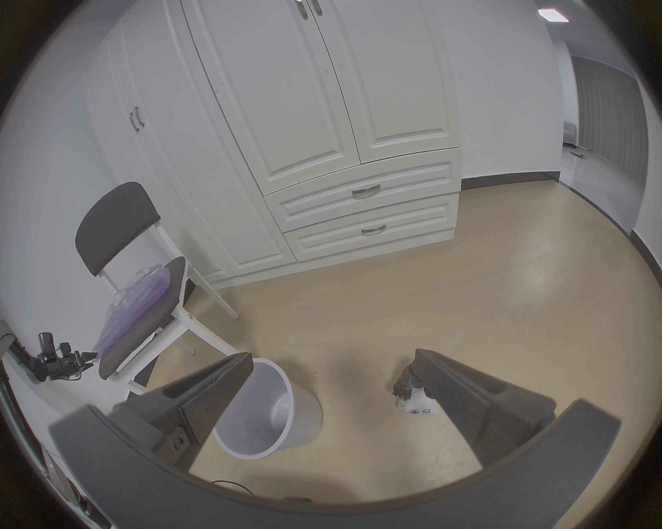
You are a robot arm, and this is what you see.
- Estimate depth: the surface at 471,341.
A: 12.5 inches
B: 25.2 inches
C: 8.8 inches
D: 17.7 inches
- D
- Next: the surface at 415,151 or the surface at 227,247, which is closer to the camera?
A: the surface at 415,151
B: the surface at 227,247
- A
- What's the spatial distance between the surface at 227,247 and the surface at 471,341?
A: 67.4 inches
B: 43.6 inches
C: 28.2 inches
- B
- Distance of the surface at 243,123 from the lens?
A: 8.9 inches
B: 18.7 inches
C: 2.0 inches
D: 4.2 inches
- B
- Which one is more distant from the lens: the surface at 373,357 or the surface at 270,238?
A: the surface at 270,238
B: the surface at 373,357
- A
